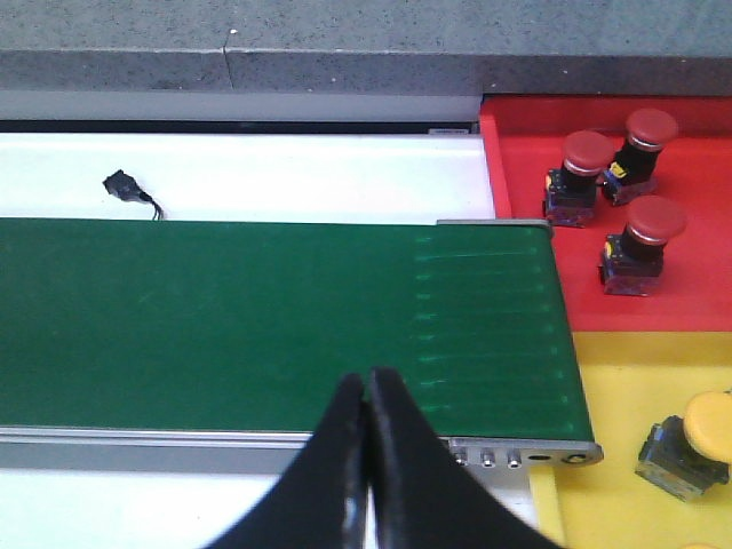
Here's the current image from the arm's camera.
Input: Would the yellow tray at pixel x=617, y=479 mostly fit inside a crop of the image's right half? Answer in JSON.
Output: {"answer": "yes"}
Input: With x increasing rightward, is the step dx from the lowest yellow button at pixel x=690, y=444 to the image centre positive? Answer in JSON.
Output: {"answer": "no"}
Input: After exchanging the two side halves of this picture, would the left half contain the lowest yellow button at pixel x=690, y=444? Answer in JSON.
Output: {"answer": "yes"}
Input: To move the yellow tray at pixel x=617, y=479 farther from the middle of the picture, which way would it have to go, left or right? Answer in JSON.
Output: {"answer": "right"}
